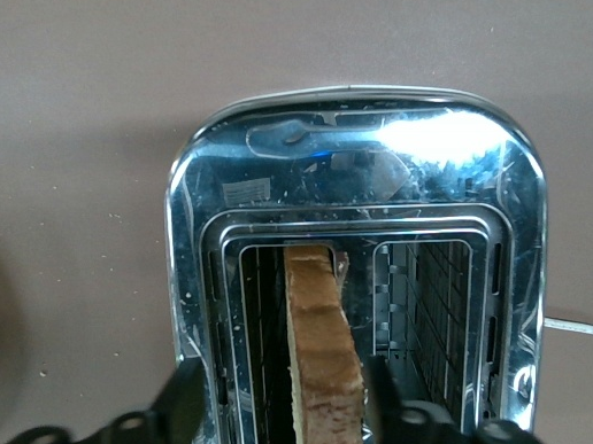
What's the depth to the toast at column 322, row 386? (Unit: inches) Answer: 5.0 in
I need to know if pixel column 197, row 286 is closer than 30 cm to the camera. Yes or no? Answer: yes
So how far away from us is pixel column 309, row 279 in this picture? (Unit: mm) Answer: 174 mm
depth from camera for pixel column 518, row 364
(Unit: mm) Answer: 180 mm
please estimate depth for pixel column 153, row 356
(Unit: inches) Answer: 15.7 in
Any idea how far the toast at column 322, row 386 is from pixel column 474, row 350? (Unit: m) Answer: 0.088 m
